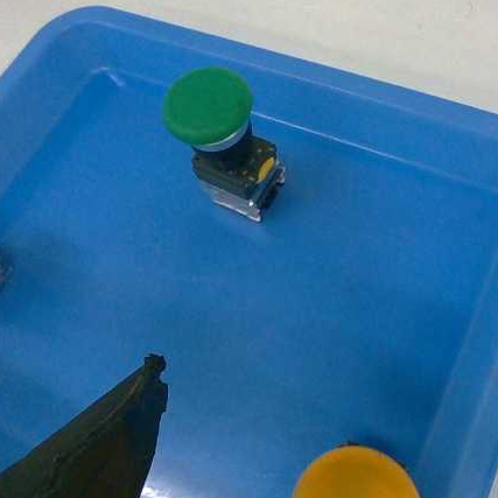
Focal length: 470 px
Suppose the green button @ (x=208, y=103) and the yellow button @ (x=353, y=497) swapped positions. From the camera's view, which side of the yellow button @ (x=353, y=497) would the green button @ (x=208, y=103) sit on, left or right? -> right
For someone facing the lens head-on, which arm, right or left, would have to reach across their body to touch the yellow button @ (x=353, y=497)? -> right
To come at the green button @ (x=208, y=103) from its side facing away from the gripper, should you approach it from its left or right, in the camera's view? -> left
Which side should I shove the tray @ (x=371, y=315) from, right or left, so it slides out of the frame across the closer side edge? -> left
